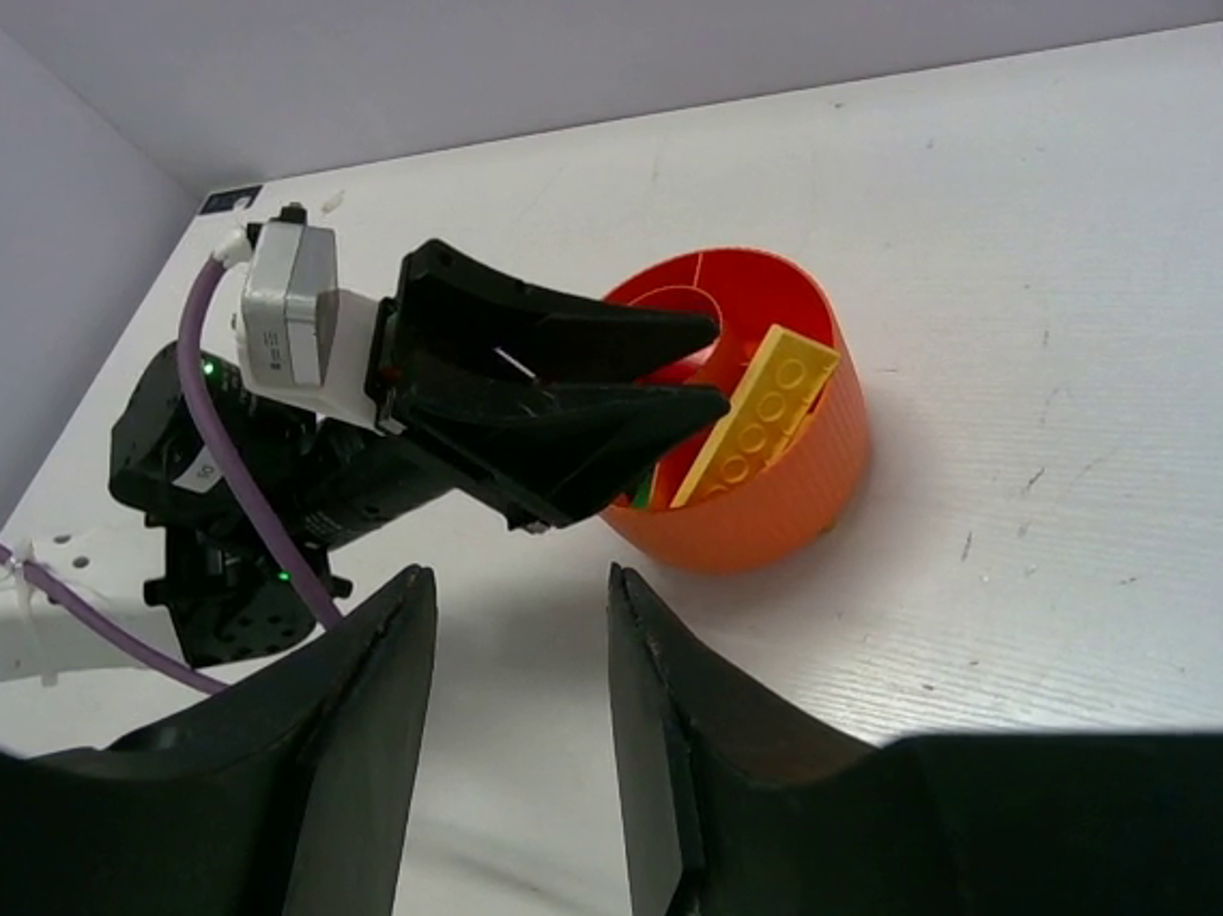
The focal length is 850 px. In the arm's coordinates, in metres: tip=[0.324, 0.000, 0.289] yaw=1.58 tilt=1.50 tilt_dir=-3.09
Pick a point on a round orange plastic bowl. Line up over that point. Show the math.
Round orange plastic bowl: at (772, 499)
Spot straight below the gripper: (852, 860)
Error right in the image ≈ 0.005 m (measured in the arm's xy plane; from this camera angle, the point appears left of the landing spot)
Error up in the image ≈ 0.133 m
Image right, in the arm's axes = (cos(yaw), sin(yaw)) = (cos(1.58), sin(1.58)) = (-0.009, 1.000)
Image up, in the arm's axes = (-sin(yaw), cos(yaw)) = (-1.000, -0.009)
Move = error right × image right + error up × image up = 0.005 × (-0.009, 1.000) + 0.133 × (-1.000, -0.009) = (-0.133, 0.004) m
Target = tip + move = (0.324, 0.000) + (-0.133, 0.004) = (0.191, 0.004) m
Distance to move = √((-0.133)² + 0.004²) = 0.133 m
Lined up before the move (within 0.02 m)? 0.133 ≥ 0.02, so no
